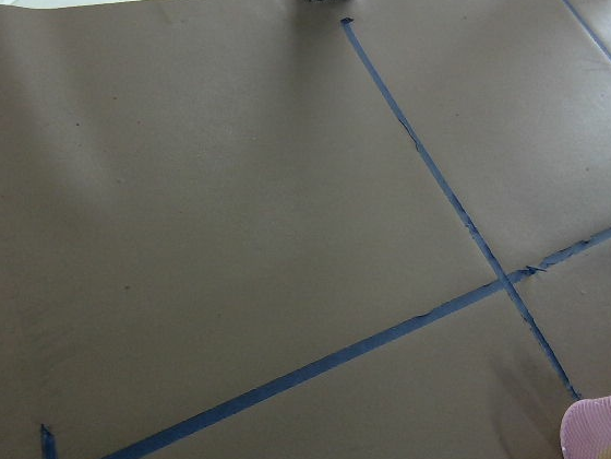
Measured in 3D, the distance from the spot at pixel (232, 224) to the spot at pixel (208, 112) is 119mm.
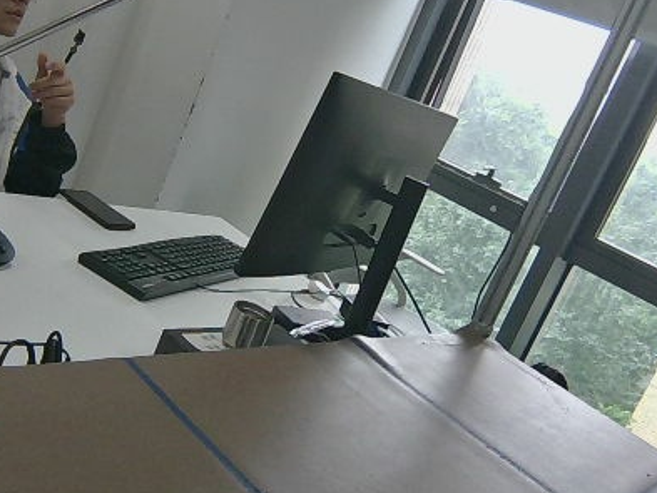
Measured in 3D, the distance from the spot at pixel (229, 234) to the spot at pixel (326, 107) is 757mm.
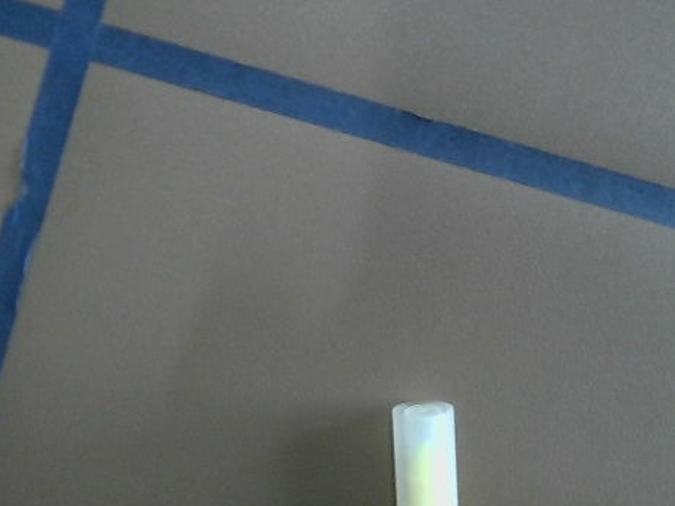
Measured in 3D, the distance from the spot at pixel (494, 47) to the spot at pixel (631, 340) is 86mm.
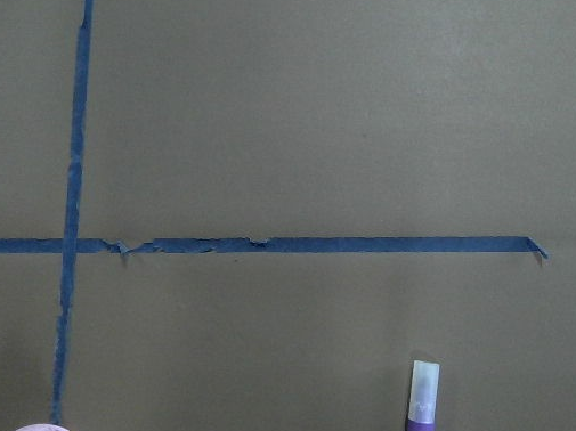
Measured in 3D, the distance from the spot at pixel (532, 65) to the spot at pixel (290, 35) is 168mm.
